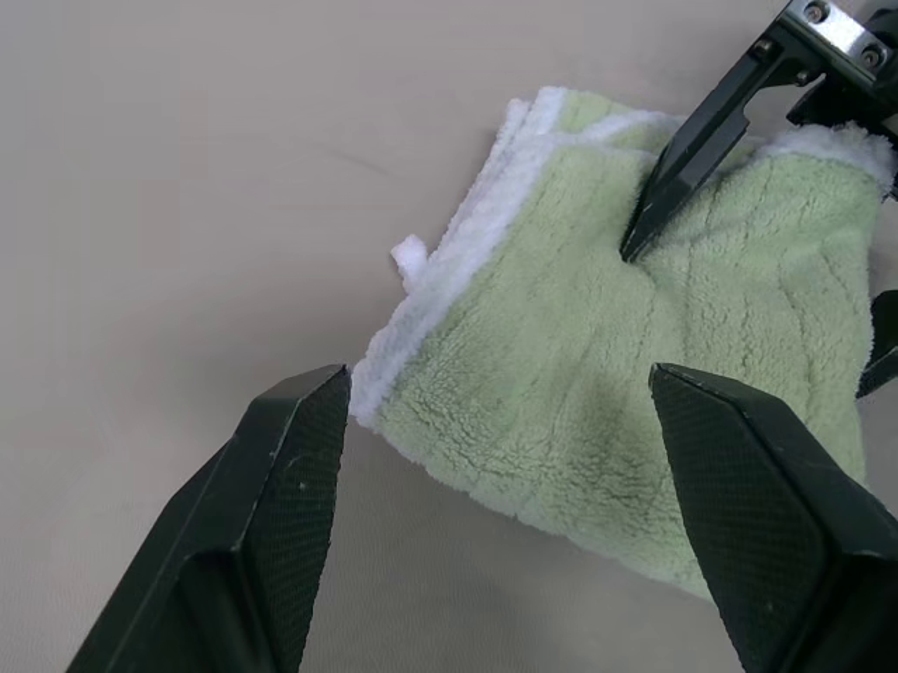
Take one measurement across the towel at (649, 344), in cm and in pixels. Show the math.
Real span: about 11.7 cm
Edge pixels: (393, 312), (861, 372)
Span in pixels = sqrt((861 - 393)^2 + (372 - 312)^2) = 472 px
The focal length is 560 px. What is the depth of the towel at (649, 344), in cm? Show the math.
Distance = focal length * real span / span in pixels = 560 * 11.7 / 472 = 13.9 cm
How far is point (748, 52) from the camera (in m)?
0.160
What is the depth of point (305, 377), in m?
0.094
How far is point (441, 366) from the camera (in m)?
0.126
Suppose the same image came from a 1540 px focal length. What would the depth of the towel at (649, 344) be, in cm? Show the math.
Distance = focal length * real span / span in pixels = 1540 * 11.7 / 472 = 38.2 cm
